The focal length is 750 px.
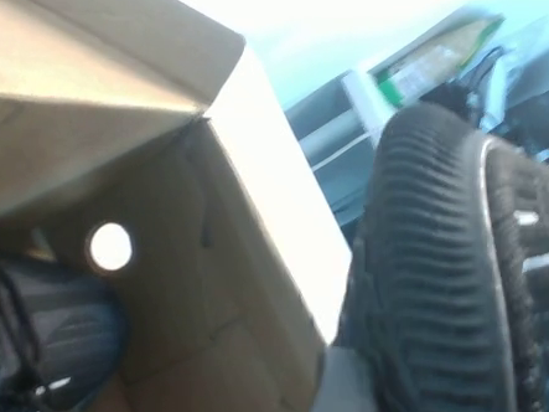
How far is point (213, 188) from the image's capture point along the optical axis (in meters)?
0.388

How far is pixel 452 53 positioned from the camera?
4.463 ft

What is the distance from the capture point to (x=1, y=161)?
12.16 inches

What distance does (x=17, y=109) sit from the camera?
0.274m

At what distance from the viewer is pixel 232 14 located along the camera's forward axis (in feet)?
3.201

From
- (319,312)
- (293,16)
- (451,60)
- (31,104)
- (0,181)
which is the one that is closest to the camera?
(31,104)

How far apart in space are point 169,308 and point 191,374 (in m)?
0.038

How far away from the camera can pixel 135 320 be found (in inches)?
16.42

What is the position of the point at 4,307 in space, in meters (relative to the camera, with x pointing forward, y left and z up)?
(0.285, 0.103, -0.038)

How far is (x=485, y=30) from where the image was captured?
1.392m

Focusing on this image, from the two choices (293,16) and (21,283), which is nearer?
(21,283)

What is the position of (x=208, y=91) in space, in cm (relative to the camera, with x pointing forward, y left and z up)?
(40.0, 3.5, 6.0)

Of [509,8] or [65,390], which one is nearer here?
[65,390]

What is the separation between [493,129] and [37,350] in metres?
1.492

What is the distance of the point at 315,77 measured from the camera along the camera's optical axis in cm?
128.8

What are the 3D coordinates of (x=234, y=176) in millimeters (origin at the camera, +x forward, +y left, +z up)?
(383, 20, 15)

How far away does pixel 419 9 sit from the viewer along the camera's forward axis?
1245 mm

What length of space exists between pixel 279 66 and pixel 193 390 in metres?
0.840

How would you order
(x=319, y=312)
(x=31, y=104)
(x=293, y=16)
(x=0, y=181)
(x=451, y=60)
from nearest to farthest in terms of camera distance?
(x=31, y=104), (x=0, y=181), (x=319, y=312), (x=293, y=16), (x=451, y=60)

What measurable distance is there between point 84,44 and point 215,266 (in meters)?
0.132

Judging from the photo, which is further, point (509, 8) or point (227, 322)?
point (509, 8)

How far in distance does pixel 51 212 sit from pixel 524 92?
179.4 cm
